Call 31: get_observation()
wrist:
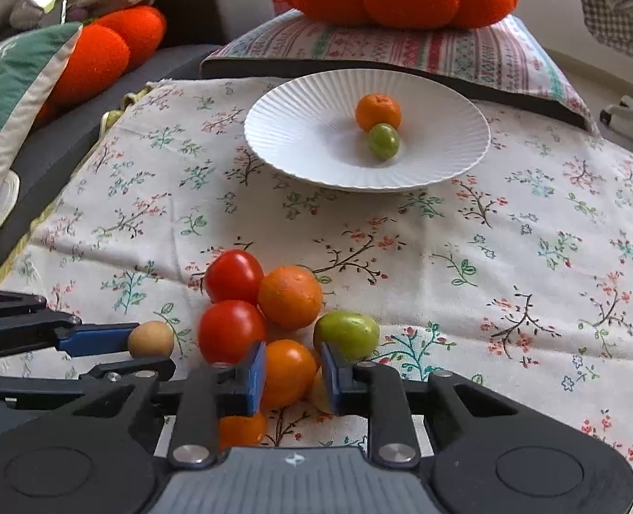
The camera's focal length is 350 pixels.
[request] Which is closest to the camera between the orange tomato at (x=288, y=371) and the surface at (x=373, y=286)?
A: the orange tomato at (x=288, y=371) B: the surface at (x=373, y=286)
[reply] A
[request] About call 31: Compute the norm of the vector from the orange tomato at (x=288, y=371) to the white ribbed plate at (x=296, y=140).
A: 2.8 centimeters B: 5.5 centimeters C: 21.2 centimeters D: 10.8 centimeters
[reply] C
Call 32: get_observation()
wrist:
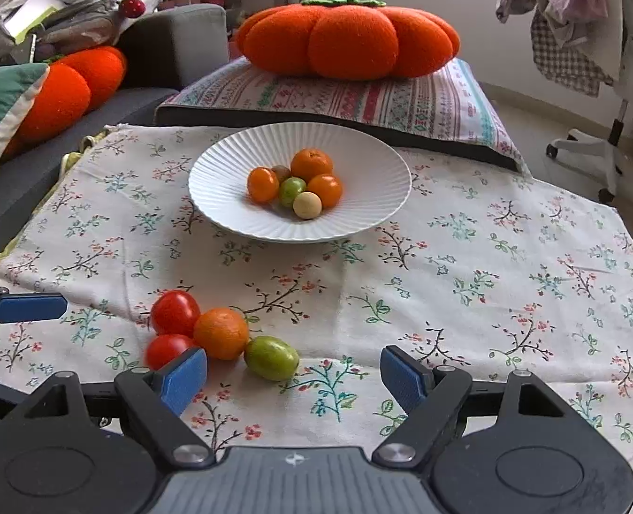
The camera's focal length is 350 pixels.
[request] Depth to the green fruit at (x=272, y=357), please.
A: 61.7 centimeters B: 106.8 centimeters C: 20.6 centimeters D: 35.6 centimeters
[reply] C
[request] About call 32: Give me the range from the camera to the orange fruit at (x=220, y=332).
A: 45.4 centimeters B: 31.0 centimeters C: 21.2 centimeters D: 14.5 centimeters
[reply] C
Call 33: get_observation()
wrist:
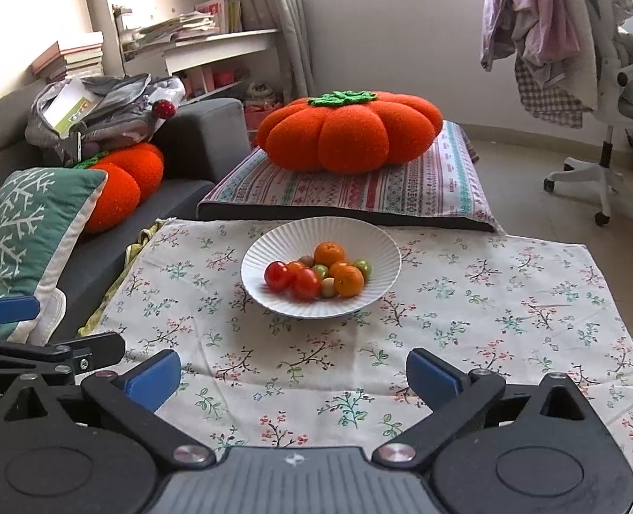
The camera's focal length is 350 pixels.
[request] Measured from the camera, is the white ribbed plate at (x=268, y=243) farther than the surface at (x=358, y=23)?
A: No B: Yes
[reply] A
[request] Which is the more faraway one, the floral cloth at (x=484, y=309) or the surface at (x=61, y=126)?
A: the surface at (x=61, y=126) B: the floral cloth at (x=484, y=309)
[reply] A
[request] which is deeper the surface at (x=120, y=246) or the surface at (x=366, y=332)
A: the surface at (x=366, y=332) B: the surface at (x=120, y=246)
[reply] B
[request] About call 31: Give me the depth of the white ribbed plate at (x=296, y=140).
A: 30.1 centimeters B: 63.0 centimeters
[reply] A
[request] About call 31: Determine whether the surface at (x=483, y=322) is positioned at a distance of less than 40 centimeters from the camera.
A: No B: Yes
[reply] B
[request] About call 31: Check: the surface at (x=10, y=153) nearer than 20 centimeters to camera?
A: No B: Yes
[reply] A
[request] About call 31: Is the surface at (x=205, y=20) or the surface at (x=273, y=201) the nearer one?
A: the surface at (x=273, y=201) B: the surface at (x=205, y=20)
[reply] A
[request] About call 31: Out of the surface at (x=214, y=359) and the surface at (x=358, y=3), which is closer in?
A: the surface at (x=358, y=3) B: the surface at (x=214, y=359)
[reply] B
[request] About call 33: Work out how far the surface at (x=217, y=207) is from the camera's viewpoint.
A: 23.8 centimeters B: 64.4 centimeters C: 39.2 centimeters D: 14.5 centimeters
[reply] B
